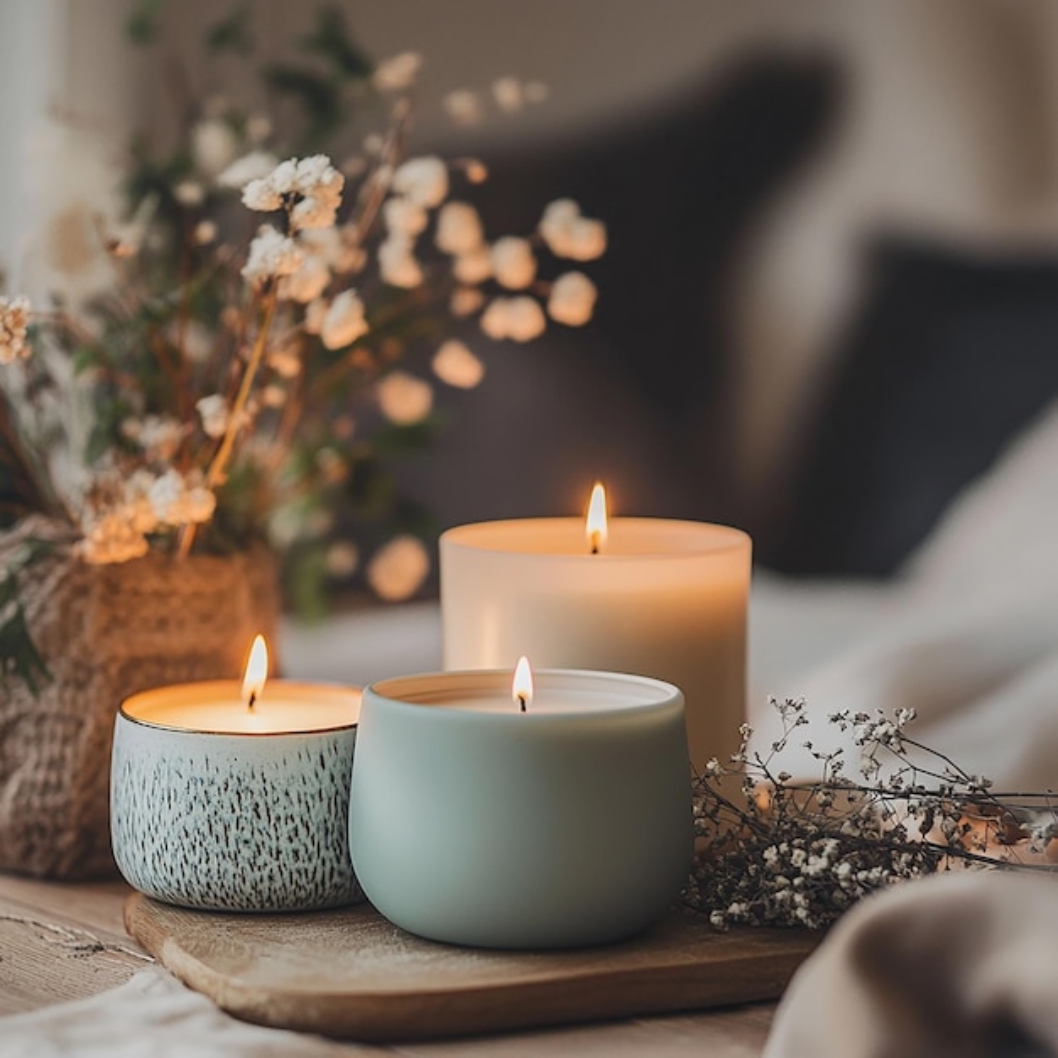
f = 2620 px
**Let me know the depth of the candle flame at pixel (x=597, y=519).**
about 84.4 cm

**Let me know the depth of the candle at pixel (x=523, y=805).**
about 70.1 cm

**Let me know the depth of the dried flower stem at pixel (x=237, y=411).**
about 83.0 cm

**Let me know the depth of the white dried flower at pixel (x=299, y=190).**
about 76.0 cm

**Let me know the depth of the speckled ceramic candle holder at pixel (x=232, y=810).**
about 74.8 cm

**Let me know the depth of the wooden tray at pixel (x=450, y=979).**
about 69.6 cm

